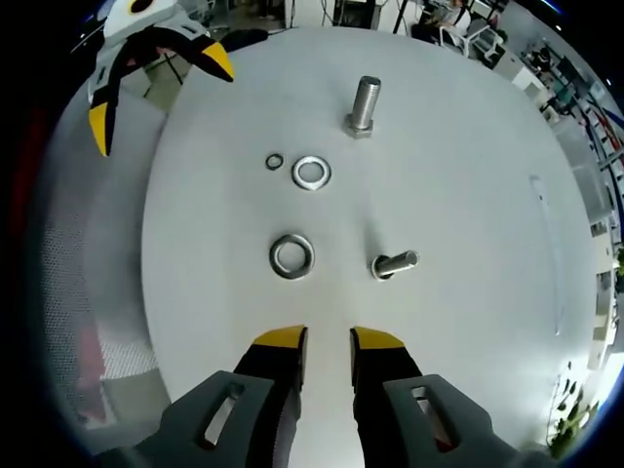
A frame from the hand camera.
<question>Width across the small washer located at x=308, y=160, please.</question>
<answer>3.4 cm</answer>
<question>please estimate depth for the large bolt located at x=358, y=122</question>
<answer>17.8 cm</answer>
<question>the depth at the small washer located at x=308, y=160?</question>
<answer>18.2 cm</answer>
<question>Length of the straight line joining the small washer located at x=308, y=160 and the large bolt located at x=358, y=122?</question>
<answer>6.3 cm</answer>
